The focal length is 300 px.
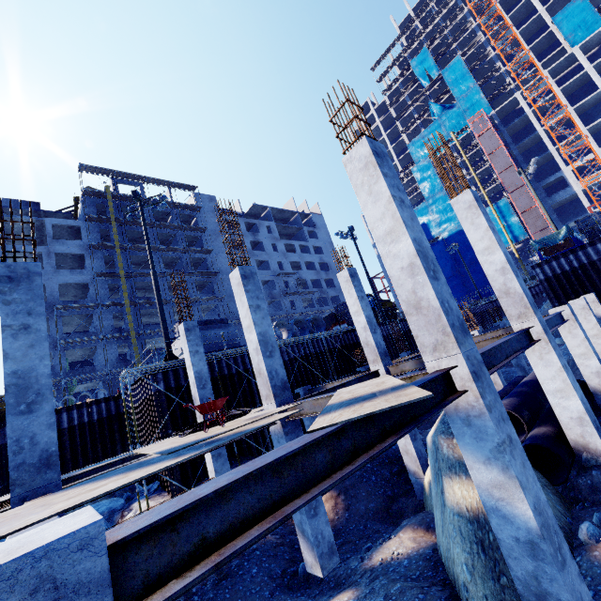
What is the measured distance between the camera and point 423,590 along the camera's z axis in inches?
229

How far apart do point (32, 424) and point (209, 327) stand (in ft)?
56.7

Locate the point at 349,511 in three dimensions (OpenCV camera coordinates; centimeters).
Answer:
(182, 777, 1108)

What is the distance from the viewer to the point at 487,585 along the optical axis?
504cm

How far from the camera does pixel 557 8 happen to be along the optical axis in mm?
52281

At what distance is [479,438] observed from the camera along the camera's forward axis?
4.25m

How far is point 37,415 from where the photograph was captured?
5.06m

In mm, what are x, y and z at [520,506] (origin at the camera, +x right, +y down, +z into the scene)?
(2878, 2694, 3928)

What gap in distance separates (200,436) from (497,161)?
211ft

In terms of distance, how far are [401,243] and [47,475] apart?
6.89m

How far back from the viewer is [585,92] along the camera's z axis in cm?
4831

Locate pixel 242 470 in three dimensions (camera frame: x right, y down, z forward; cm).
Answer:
(-41, 121, 214)

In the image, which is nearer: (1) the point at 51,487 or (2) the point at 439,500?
(1) the point at 51,487

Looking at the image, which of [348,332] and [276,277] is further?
[276,277]

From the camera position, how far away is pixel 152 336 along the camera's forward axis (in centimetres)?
3853

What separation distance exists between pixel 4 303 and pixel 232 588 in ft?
28.9

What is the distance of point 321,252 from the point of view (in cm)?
6825

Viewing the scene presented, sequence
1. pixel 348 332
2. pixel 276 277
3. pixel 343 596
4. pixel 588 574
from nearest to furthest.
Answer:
pixel 588 574 < pixel 343 596 < pixel 348 332 < pixel 276 277

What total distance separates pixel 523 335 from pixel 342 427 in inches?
266

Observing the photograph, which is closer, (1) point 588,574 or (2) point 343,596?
(1) point 588,574

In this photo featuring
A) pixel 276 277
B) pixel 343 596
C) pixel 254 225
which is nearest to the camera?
pixel 343 596

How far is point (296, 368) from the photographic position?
20.5 meters

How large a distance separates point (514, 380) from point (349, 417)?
13196 mm
